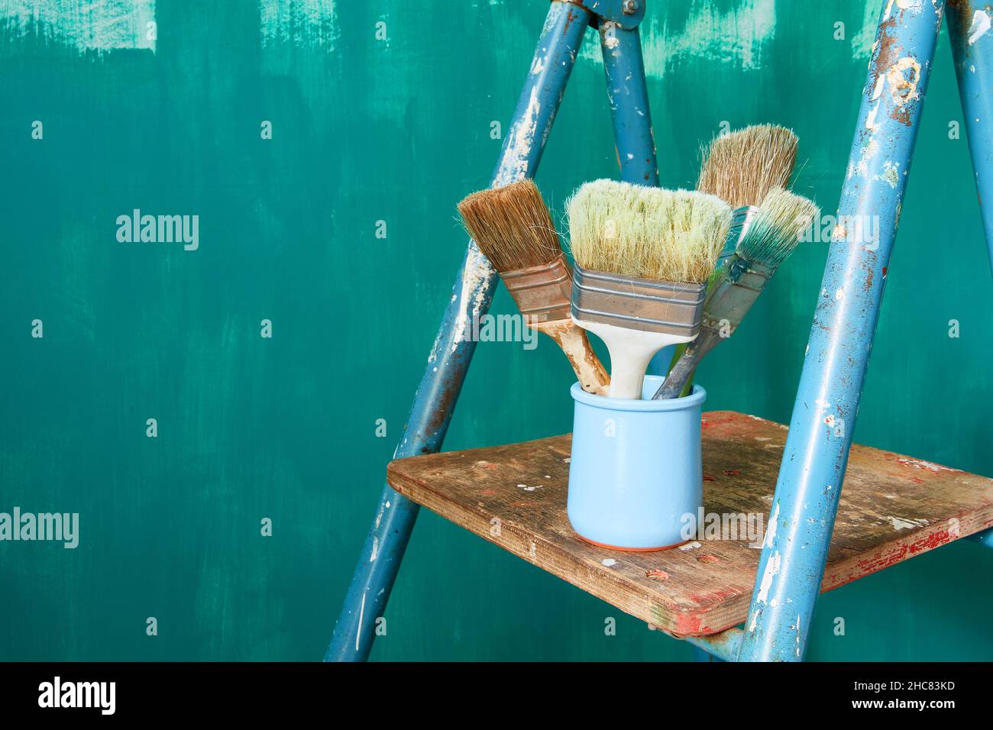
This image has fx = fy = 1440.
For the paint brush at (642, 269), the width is 0.093 m.
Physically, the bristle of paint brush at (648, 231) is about 0.107 m in length.
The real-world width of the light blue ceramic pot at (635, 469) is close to 0.092 m.
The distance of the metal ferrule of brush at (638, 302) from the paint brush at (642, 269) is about 0.023 m.
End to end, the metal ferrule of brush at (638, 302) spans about 0.090 m.
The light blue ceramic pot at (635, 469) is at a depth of 1.013 m.
